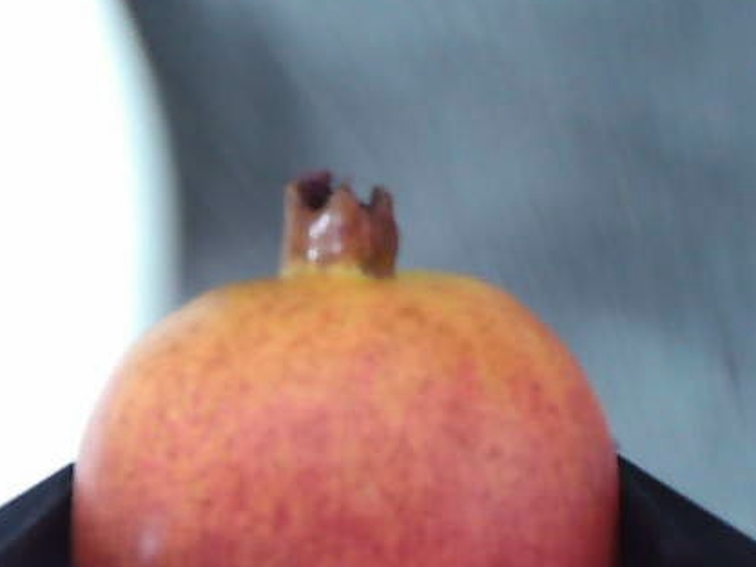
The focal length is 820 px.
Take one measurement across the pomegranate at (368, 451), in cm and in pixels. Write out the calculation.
Physical size ≈ 6.8 cm
Edge pixels: (82, 451), (613, 451)
Apparent size = 613 − 82 = 531 px
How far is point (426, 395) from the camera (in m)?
0.092
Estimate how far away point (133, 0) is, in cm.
18.0
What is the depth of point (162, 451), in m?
0.093
